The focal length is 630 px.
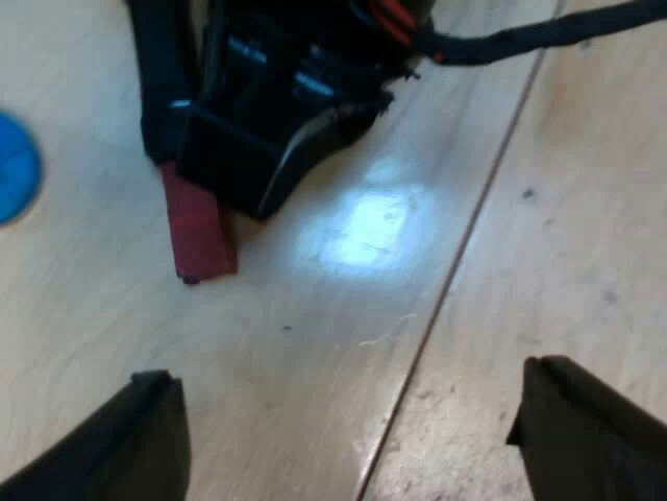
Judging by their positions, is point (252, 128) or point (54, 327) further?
point (54, 327)

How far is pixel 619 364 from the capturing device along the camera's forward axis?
10.53 inches

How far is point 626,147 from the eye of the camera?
10.65 inches

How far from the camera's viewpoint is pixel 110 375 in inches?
10.22

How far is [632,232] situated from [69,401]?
0.244 meters

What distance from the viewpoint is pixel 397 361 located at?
264 mm

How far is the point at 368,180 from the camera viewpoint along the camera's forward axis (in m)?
0.266

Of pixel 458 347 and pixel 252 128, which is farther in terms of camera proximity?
pixel 458 347

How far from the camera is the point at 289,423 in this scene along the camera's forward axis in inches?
10.31

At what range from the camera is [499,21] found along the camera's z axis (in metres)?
0.270

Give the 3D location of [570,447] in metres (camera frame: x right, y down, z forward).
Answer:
(0.035, 0.028, 0.098)

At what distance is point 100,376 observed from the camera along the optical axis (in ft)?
0.851

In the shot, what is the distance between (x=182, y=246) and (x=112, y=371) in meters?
0.065

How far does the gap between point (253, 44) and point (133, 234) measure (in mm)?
122

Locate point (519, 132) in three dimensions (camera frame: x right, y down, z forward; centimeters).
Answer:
(7.5, -5.7, 26.9)

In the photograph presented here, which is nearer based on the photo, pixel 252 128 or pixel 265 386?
pixel 252 128

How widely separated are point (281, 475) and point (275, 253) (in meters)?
0.092

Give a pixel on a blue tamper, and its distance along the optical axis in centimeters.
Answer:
[16, 167], 24.7 centimeters
